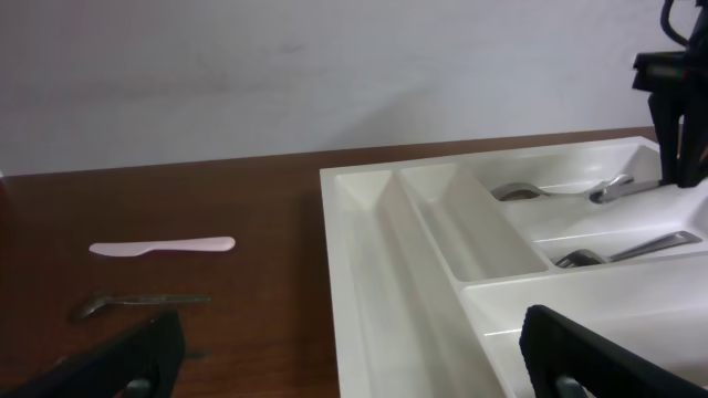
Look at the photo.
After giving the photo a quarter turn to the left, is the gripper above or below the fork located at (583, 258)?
below

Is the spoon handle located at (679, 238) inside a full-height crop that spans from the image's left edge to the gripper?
no

